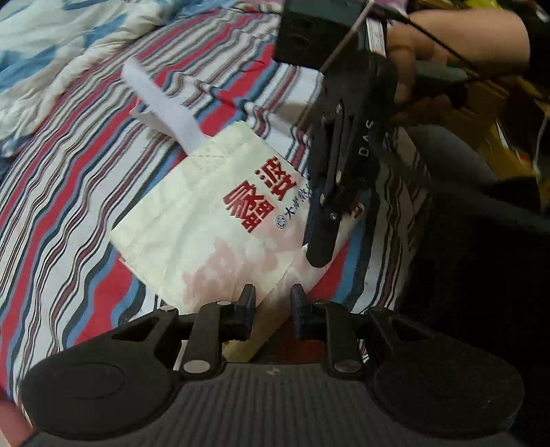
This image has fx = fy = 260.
Checking: how far is the point at (466, 168) from my camera right now (inches)? Leave out the unit. 9.6
If you measured from the camera, would the point at (208, 69) or the striped bedsheet at (69, 192) be closer? striped bedsheet at (69, 192)
Which is at less depth: the point at (274, 86) or the point at (414, 74)? point at (414, 74)
hey which is further back, the point at (324, 367) or the point at (398, 194) point at (398, 194)
Is the point at (366, 270) at less than 20 in from the camera? Reply YES or NO. YES
